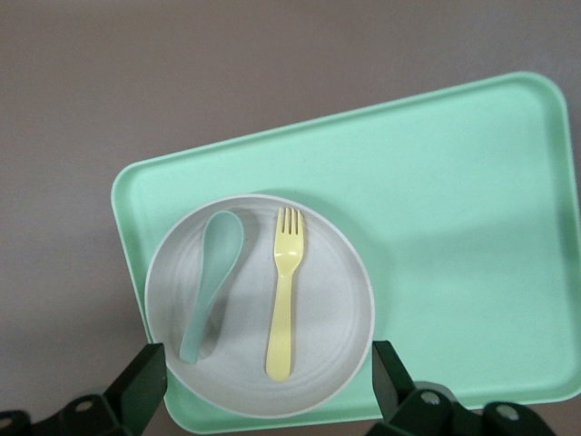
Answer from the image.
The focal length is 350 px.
What's the depth to the tray seen at (473, 200) (mm)? A rough figure will do.

About 283 mm.

Does a 100 mm opening suffice to grasp the plate seen at (336, 309) across its width? Reply YES or NO.

NO.

The green spoon seen at (207, 282) — depth (mm)? A rough figure will do.

About 305 mm.

